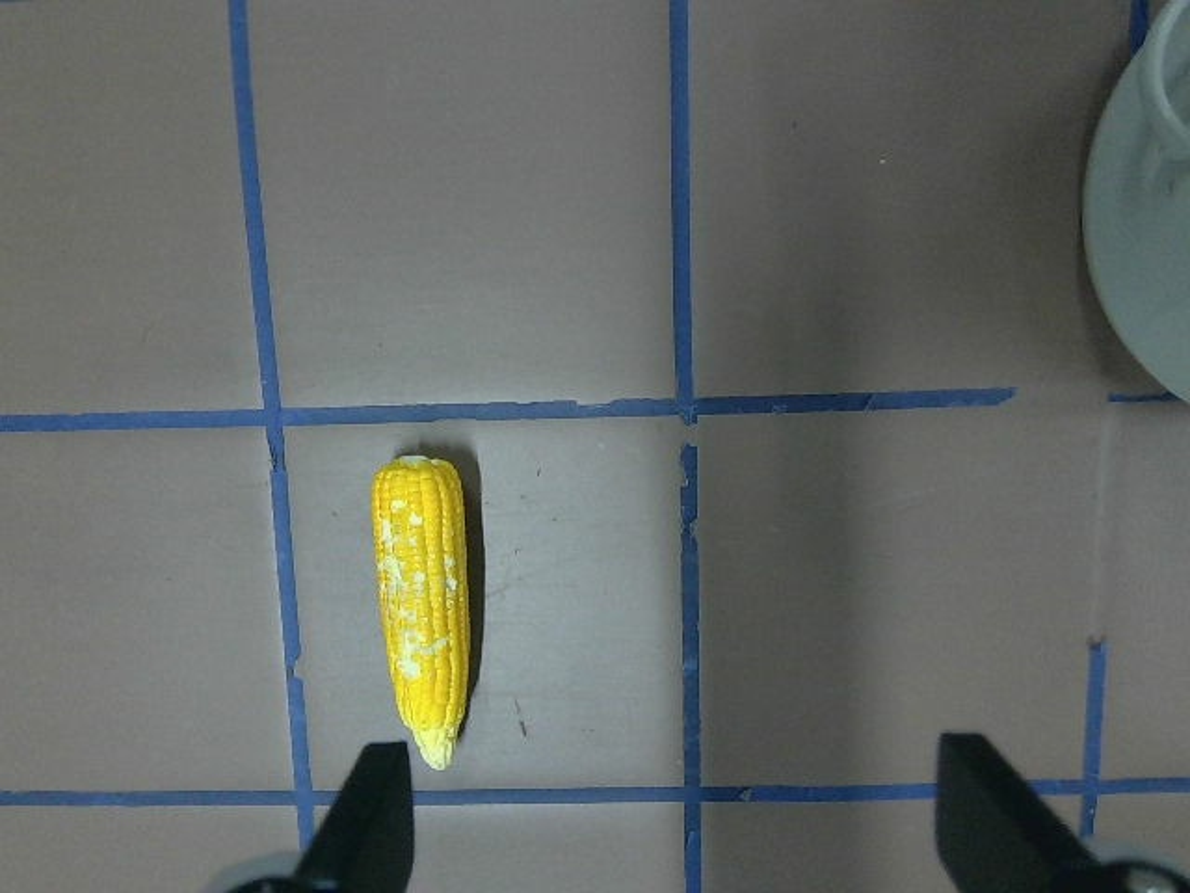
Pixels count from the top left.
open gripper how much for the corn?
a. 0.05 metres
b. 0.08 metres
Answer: a
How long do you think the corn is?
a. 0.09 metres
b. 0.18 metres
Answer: b
